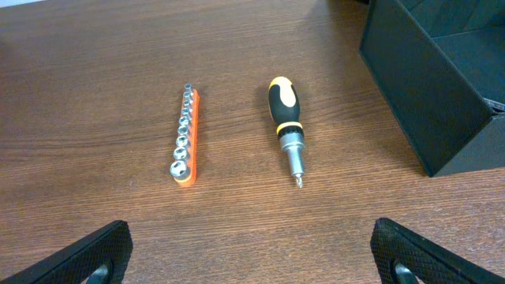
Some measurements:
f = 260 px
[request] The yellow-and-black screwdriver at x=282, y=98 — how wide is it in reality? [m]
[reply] The breadth of the yellow-and-black screwdriver at x=282, y=98 is about 0.022 m.
